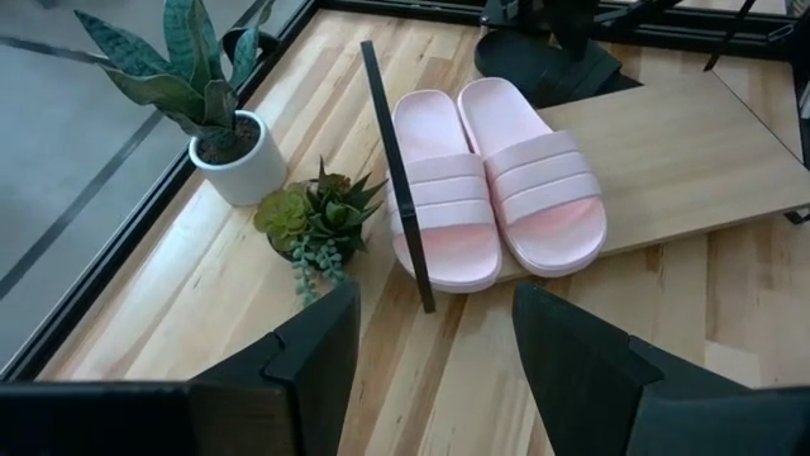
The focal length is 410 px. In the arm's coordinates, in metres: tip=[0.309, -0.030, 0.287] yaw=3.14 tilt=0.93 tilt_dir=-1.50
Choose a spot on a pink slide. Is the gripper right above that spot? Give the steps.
Pink slide: at (544, 185)
Spot straight below the gripper: (458, 440)
Offset right in the image ≈ 0.093 m
Offset up in the image ≈ 0.195 m
Image right, in the arm's axes = (cos(yaw), sin(yaw)) = (cos(3.14), sin(3.14)) = (-1.000, 0.002)
Image up, in the arm's axes = (-sin(yaw), cos(yaw)) = (-0.002, -1.000)
Move = offset right × image right + offset up × image up = 0.093 × (-1.000, 0.002) + 0.195 × (-0.002, -1.000) = (-0.093, -0.195) m
Target = tip + move = (0.309, -0.030) + (-0.093, -0.195) = (0.216, -0.225) m
Length of the move = √((-0.093)² + (-0.195)²) = 0.216 m
Lined up (within 0.02 m)? 0.216 ≥ 0.02, so no
